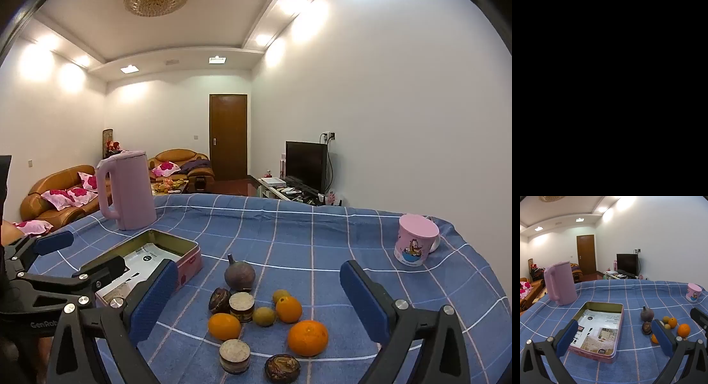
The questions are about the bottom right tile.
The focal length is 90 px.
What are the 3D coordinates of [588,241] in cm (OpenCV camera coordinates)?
(-123.8, -243.1, 379.6)

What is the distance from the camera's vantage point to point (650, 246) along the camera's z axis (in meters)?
1.357

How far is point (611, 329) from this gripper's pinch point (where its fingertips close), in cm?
15.5

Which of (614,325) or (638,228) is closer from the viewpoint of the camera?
(614,325)

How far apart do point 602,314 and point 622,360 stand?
197 mm

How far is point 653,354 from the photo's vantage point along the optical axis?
0.160 meters

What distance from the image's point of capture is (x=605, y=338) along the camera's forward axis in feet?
0.740

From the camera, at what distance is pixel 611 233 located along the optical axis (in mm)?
2441

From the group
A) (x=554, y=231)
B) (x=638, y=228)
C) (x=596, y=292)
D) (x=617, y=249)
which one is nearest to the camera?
(x=596, y=292)

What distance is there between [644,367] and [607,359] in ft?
0.287

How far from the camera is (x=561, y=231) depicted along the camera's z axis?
2.935 m

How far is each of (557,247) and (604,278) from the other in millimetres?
2843

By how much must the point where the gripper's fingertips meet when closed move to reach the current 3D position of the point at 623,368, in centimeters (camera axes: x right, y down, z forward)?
(2.1, 13.4, 1.0)

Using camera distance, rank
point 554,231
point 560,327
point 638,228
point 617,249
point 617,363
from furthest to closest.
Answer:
point 554,231
point 617,249
point 638,228
point 560,327
point 617,363

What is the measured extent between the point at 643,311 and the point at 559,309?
0.373 m

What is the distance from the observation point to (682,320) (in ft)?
0.824

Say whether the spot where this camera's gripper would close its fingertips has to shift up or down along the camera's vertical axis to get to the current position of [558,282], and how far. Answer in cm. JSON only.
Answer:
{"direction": "up", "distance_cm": 8.2}

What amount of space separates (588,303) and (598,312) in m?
0.054

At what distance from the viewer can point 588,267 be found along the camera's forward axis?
4.252m

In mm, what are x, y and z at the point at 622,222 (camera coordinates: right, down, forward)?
(226, -1760, 1799)

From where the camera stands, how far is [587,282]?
0.527 meters

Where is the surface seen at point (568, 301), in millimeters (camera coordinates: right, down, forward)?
(-235, 56, 409)

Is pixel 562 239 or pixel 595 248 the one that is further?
pixel 595 248

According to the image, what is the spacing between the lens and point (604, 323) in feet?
0.937

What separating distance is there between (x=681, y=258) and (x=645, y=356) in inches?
50.40

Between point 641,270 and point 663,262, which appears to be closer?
point 663,262

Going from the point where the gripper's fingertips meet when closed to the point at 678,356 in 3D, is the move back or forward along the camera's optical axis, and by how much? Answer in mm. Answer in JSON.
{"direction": "back", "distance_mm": 91}
